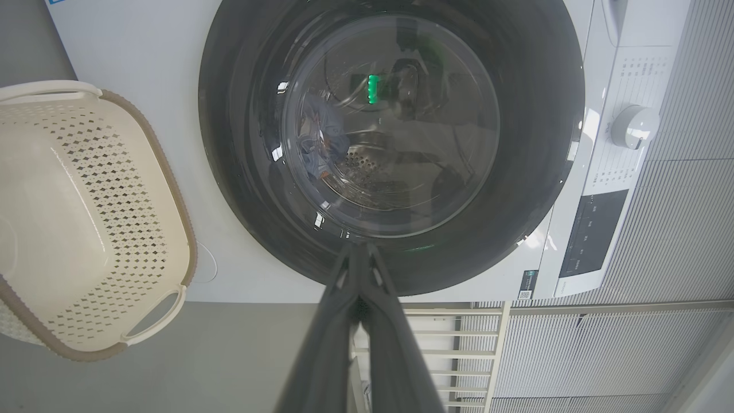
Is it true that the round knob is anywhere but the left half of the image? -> Yes.
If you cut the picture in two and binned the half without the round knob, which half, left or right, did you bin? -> Left.
